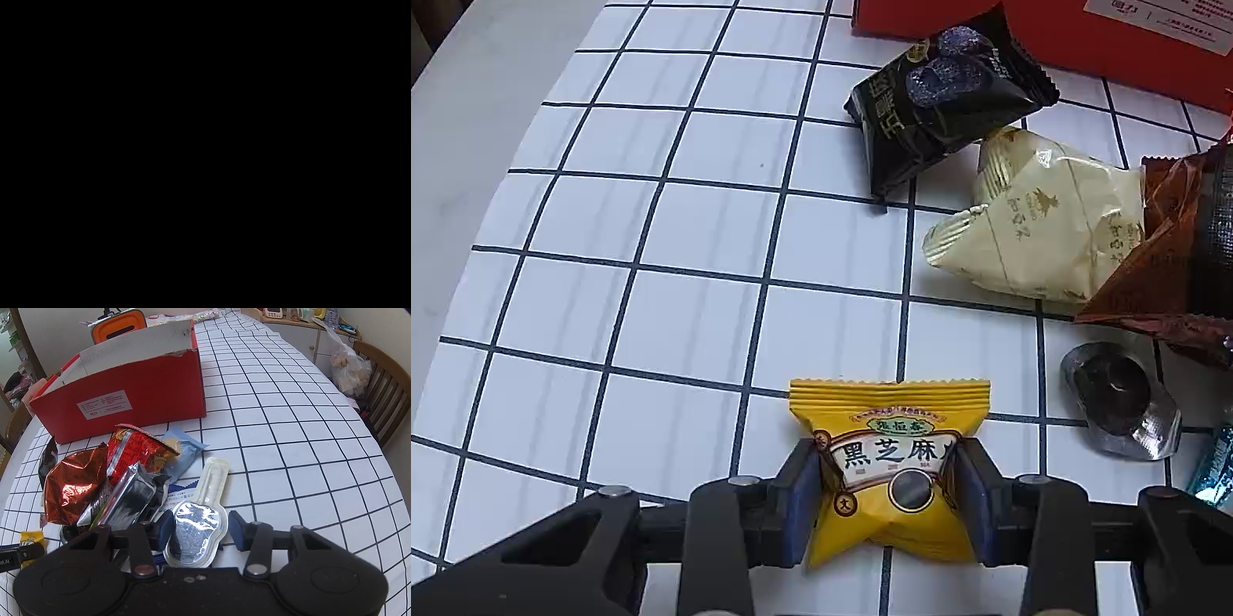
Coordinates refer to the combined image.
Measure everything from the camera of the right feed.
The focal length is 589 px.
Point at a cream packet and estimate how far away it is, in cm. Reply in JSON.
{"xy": [1042, 228], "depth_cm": 18.1}
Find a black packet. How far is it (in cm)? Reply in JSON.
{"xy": [941, 89], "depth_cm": 18.7}
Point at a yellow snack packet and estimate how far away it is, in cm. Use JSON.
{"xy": [886, 418], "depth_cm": 15.3}
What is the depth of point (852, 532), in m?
0.141
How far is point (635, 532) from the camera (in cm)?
8.6
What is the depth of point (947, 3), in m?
0.239
